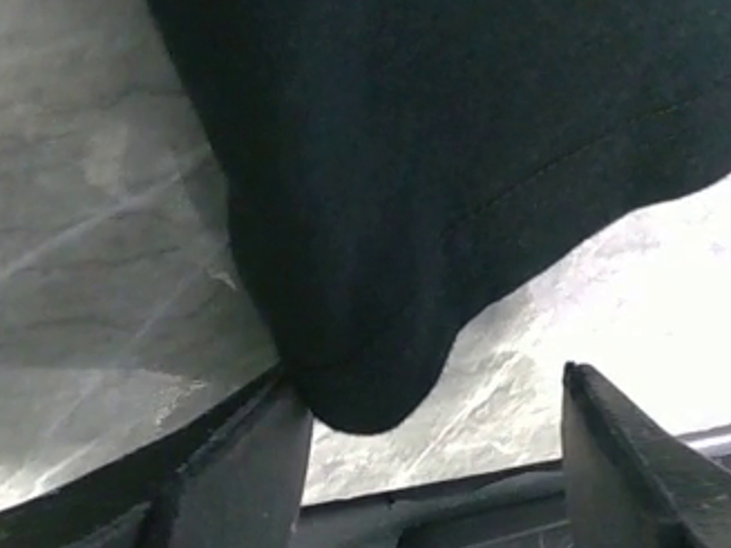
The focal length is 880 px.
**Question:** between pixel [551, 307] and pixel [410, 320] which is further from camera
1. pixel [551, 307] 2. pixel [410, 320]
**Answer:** 1

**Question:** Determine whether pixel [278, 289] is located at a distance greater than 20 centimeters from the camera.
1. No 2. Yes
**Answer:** 1

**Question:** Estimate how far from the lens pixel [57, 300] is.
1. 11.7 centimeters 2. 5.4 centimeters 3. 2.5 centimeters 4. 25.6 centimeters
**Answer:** 1

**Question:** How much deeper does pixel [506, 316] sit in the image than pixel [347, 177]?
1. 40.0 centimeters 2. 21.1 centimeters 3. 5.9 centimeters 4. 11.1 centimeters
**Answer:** 3

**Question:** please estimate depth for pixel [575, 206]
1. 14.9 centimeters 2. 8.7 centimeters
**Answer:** 1

